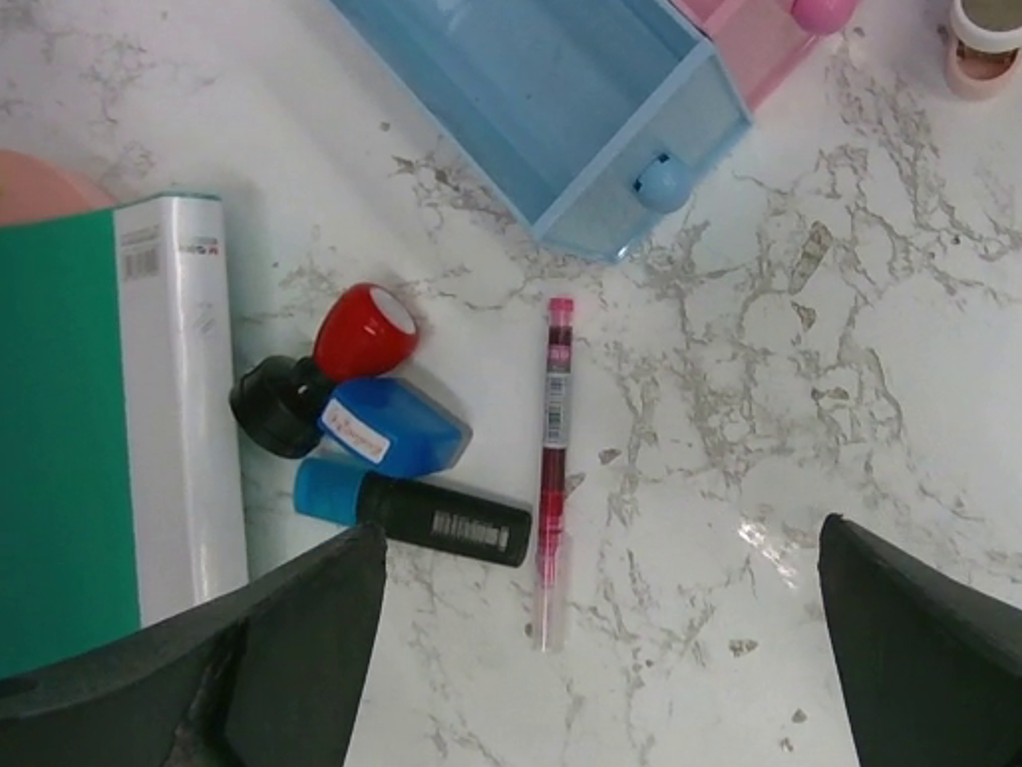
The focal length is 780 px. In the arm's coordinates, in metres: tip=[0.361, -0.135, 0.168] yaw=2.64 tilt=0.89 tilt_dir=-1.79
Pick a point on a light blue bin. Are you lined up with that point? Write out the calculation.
Light blue bin: pixel (585, 98)
Going straight down, the gripper lands at: (737, 472)
Offset right in the image: about -0.057 m
Offset up in the image: about 0.146 m
Image right, in the arm's axes = (cos(yaw), sin(yaw)) = (cos(2.64), sin(2.64)) = (-0.877, 0.481)
Image up, in the arm's axes = (-sin(yaw), cos(yaw)) = (-0.481, -0.877)
Move = offset right * image right + offset up * image up = -0.057 * (-0.877, 0.481) + 0.146 * (-0.481, -0.877) = (-0.020, -0.155) m
Goal = tip + move = (0.361, -0.135) + (-0.020, -0.155) = (0.341, -0.290) m
Length of the move = sqrt((-0.020)^2 + (-0.155)^2) = 0.156 m
Lined up (within 0.02 m)? 0.156 >= 0.02, so no
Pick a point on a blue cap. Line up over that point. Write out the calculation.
Blue cap: pixel (329, 485)
Going straight down, the gripper lands at: (737, 472)
Offset right in the image: about -0.170 m
Offset up in the image: about -0.006 m
Image right, in the arm's axes = (cos(yaw), sin(yaw)) = (cos(2.64), sin(2.64)) = (-0.877, 0.481)
Image up, in the arm's axes = (-sin(yaw), cos(yaw)) = (-0.481, -0.877)
Move = offset right * image right + offset up * image up = -0.170 * (-0.877, 0.481) + (-0.006) * (-0.481, -0.877) = (0.152, -0.077) m
Goal = tip + move = (0.361, -0.135) + (0.152, -0.077) = (0.513, -0.212) m
Length of the move = sqrt(0.152^2 + (-0.077)^2) = 0.170 m
Lined up before the move (within 0.02 m)? 0.170 >= 0.02, so no
